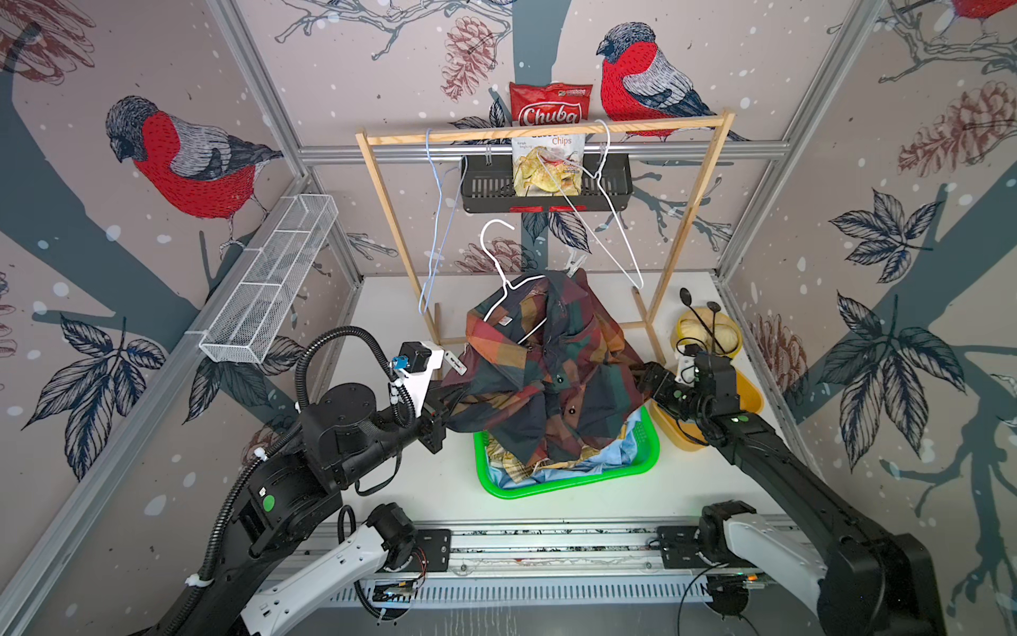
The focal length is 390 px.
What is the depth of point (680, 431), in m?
0.728
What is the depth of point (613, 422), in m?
0.768
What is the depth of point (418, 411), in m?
0.495
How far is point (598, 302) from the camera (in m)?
0.820
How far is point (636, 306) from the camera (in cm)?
115.2
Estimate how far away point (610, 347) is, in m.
0.857
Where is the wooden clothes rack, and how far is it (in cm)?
(428, 315), 96.3 cm
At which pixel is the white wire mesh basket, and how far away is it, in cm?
(256, 296), 76.4 cm
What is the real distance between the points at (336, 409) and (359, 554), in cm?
34.6
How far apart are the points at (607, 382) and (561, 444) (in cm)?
14.7
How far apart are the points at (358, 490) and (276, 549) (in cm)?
11.4
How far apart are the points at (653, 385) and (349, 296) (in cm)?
97.7
